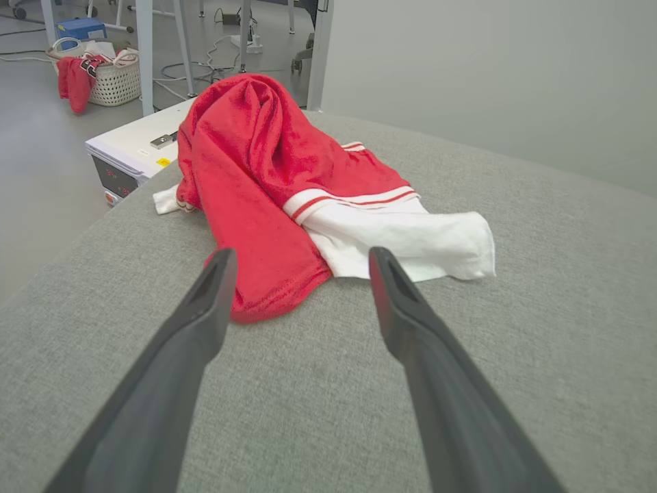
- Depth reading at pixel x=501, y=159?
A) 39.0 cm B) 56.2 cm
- A
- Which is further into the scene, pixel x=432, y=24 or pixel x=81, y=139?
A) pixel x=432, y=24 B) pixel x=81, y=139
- B
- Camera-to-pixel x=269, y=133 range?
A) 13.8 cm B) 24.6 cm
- B
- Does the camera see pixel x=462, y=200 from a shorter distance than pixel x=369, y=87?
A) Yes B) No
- A
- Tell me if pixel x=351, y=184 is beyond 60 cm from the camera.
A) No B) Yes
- A
